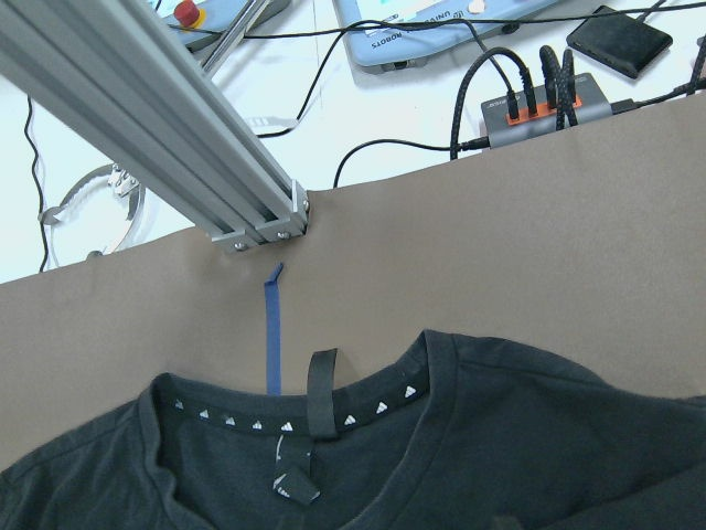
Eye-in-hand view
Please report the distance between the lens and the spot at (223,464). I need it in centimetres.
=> Roughly 30.6cm from the viewpoint.
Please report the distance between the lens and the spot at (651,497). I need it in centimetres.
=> Roughly 21.9cm from the viewpoint.
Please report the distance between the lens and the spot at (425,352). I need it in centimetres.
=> Roughly 28.9cm from the viewpoint.
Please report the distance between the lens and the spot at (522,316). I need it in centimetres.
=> Roughly 28.7cm from the viewpoint.
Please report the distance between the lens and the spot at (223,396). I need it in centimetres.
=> Roughly 32.2cm from the viewpoint.
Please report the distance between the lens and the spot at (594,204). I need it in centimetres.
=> Roughly 29.7cm from the viewpoint.
